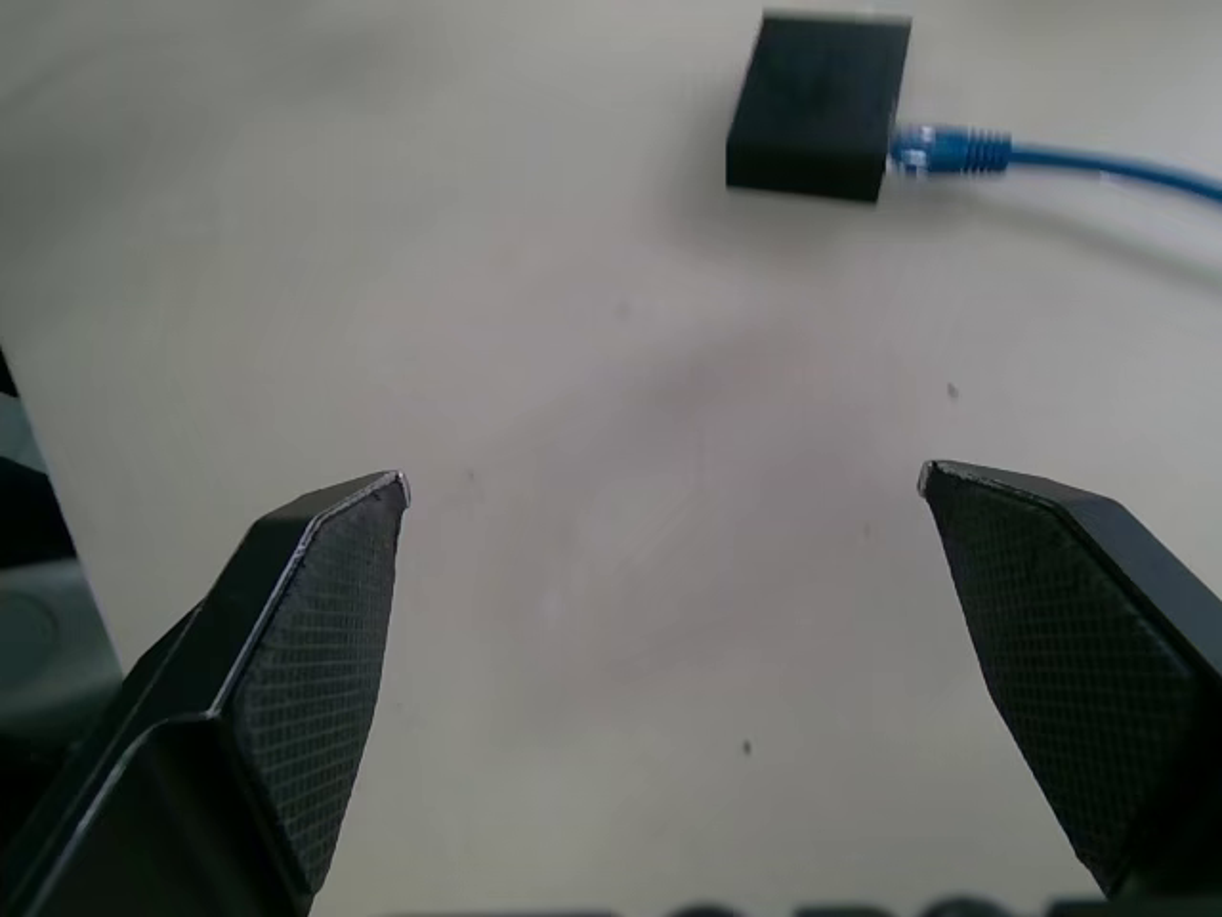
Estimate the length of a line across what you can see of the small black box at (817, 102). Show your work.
Actual span ≈ 4.3 cm
Endpoints: (741, 90), (894, 115)
Apparent span = sqrt((894 - 741)^2 + (115 - 90)^2) = 155 px
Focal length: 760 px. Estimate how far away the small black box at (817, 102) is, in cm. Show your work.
Depth = focal length * actual span / apparent span = 760 * 4.3 / 155 = 21.1 cm
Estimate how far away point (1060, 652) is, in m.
0.072
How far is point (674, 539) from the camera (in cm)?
17.5
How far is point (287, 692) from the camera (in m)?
0.064
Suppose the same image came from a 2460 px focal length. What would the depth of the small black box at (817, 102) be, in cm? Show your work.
Depth = focal length * actual span / apparent span = 2460 * 4.3 / 155 = 68.2 cm
